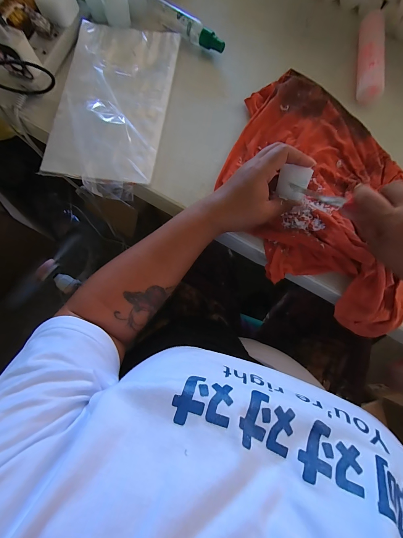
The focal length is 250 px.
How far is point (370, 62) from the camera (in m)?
0.37
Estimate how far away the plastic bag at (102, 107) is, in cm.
36.6
